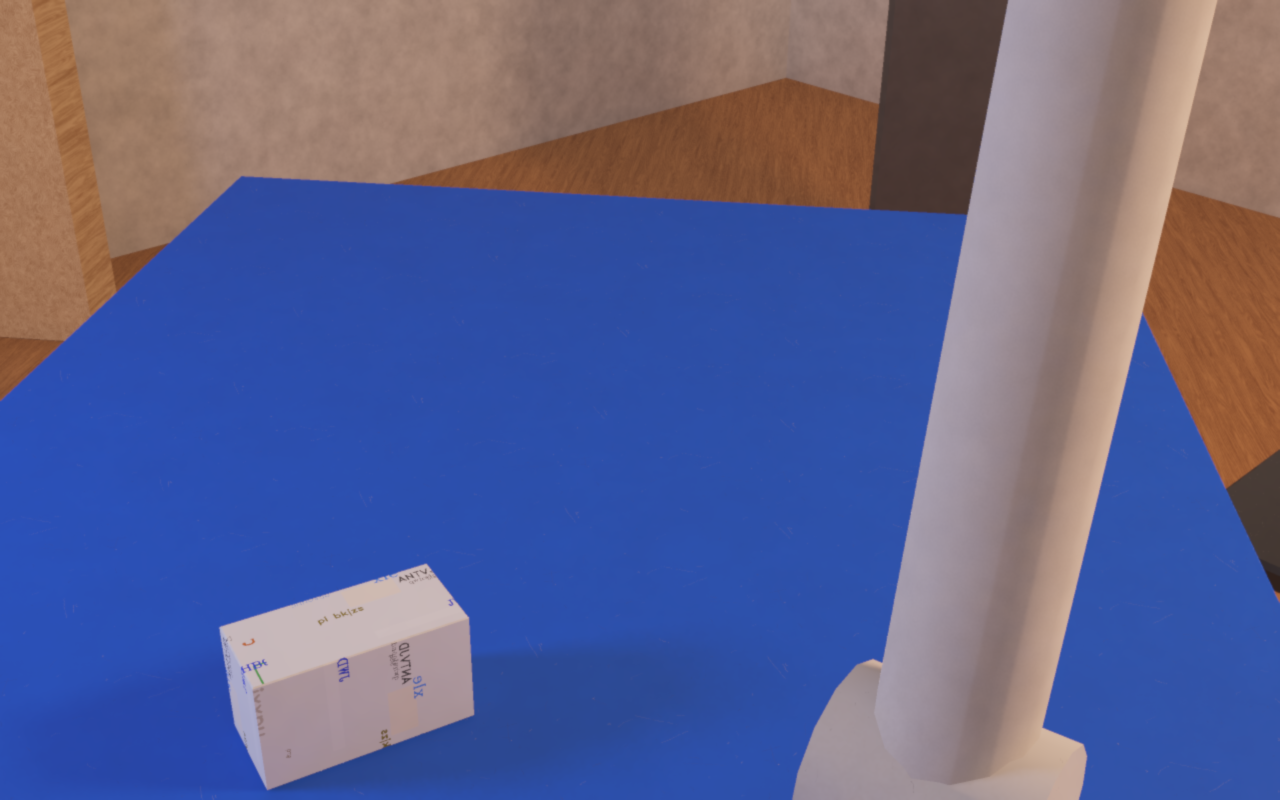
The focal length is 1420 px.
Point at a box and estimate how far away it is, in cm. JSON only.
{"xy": [348, 673], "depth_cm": 83.6}
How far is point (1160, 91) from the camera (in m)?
0.539
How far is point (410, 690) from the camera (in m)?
0.866
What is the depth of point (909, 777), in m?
0.657
